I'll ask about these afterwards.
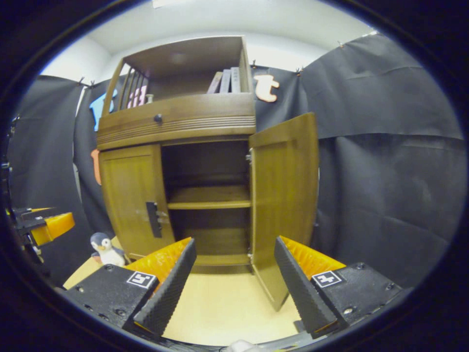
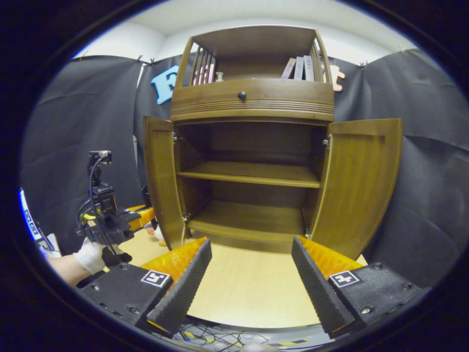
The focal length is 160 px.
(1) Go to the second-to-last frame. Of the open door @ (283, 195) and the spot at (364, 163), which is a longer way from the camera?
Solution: spot at (364, 163)
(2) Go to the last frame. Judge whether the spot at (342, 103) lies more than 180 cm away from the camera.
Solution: No
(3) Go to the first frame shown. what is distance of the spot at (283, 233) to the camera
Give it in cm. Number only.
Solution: 26.2
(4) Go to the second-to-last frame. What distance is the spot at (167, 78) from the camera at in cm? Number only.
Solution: 71.4
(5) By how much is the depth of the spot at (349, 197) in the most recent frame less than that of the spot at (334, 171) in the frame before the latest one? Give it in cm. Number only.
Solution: 57.3
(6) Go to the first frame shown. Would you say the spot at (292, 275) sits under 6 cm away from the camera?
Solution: No
